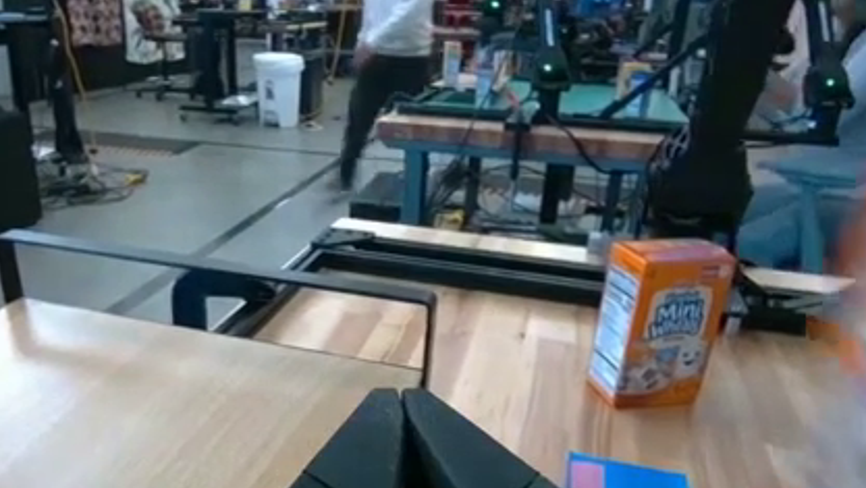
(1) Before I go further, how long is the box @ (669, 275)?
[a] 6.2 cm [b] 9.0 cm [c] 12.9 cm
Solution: [c] 12.9 cm
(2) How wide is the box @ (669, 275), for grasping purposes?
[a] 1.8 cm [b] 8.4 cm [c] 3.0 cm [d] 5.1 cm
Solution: [b] 8.4 cm
